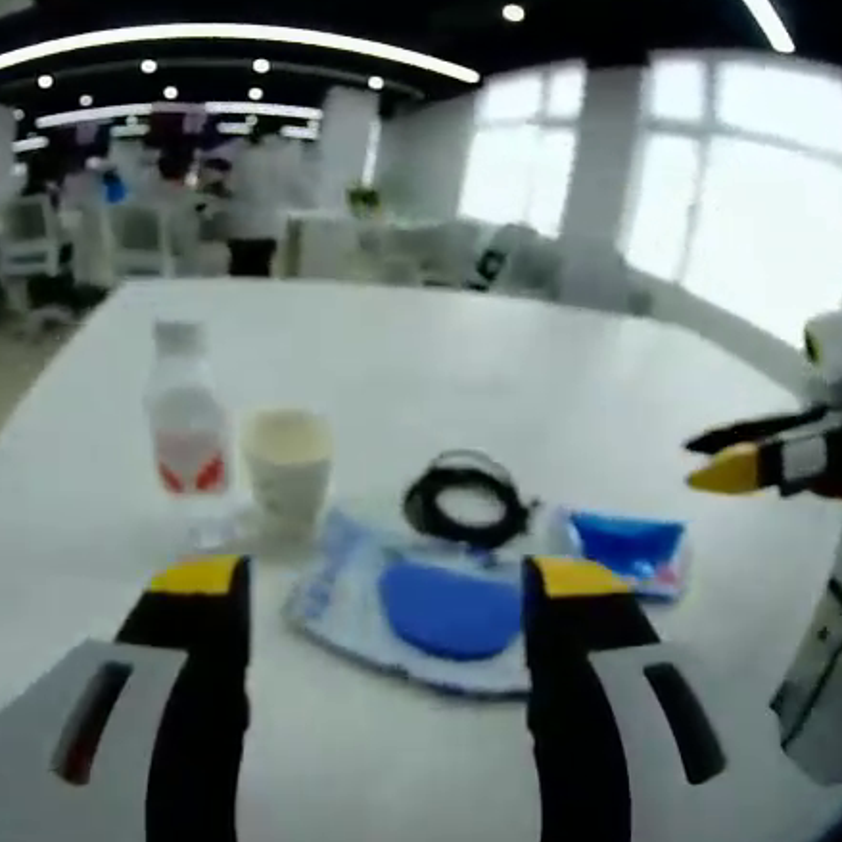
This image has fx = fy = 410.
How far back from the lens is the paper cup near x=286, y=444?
0.292 metres
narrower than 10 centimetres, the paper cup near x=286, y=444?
yes
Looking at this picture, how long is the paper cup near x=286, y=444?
0.101 metres
